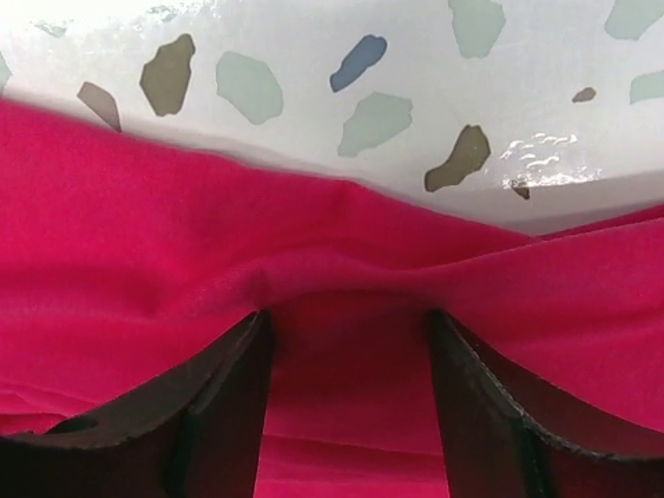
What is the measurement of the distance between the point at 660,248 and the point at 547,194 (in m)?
0.03

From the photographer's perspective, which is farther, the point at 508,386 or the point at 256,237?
the point at 256,237

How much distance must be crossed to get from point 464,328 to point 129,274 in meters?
0.09

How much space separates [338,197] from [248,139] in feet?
0.09

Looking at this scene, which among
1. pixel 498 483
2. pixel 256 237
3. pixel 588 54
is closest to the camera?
pixel 498 483

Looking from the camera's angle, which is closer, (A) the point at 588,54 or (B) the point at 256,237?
(A) the point at 588,54

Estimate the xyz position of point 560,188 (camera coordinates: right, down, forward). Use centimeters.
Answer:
(5.7, -1.5, 13.2)

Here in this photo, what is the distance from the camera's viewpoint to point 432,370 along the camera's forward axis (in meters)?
0.14

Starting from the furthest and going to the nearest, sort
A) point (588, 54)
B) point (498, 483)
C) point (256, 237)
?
point (256, 237) > point (588, 54) > point (498, 483)

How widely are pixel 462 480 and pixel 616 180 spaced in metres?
0.08

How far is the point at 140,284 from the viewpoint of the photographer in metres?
0.15

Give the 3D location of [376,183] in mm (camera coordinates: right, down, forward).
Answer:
(11, -17, 138)

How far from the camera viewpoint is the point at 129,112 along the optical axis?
0.14 metres

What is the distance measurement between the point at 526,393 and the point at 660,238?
6.5 centimetres

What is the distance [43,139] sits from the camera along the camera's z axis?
5.54 inches

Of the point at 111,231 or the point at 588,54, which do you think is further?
the point at 111,231

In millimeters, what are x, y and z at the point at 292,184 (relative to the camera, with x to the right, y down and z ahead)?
(-10, -16, 138)

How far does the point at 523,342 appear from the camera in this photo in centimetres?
14.2

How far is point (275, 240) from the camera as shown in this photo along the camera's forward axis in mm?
141

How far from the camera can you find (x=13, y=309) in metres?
0.15

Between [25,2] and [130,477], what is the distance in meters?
0.12

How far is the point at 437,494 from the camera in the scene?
168 mm

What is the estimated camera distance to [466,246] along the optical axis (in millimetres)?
136
